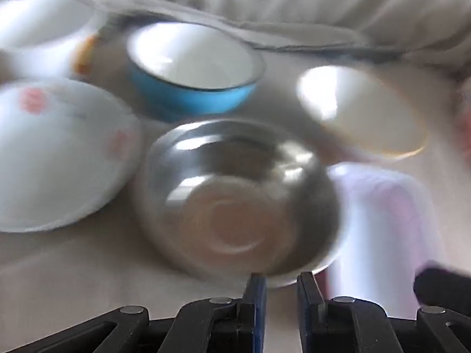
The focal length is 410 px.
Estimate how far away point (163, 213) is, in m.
0.33
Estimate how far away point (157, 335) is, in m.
0.09
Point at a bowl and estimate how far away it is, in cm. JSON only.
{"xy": [233, 199], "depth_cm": 37.9}
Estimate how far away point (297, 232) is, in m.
0.36
